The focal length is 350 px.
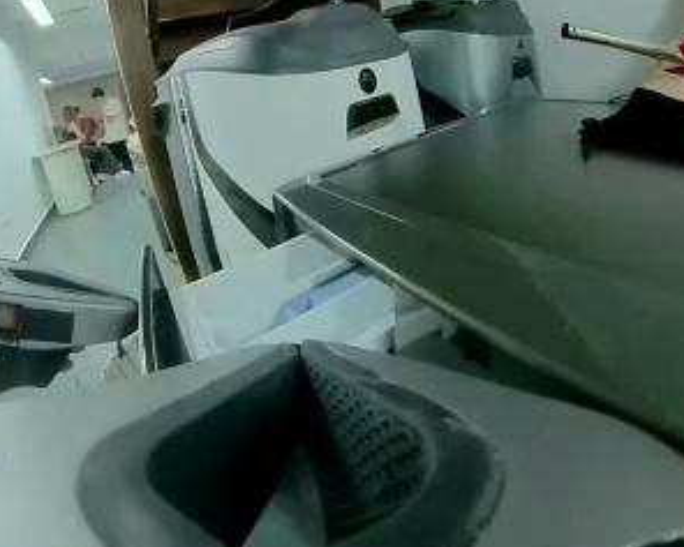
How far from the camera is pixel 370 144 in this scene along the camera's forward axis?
67.2cm

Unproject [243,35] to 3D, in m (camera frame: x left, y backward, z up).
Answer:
(0.181, -0.526, 0.433)

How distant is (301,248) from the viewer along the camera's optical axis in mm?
329

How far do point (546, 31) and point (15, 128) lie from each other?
4552mm

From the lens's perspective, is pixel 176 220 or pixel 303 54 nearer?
pixel 303 54

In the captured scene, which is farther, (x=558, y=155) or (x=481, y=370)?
(x=558, y=155)

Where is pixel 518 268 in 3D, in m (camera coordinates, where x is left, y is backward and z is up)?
(-0.093, -0.180, -0.001)

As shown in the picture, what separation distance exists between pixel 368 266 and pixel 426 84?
1067mm

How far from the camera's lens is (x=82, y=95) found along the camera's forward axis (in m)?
3.21

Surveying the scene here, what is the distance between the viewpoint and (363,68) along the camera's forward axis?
0.60 meters

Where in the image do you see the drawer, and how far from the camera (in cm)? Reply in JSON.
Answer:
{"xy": [262, 275], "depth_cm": 30.4}

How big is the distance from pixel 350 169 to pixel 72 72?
15.564 feet

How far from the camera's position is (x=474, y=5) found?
85.6cm

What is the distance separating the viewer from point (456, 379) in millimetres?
91

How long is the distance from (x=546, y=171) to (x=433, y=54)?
3.016ft

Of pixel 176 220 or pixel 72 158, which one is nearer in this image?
pixel 176 220

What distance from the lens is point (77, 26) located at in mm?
2756

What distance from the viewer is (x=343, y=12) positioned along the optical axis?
1.800ft
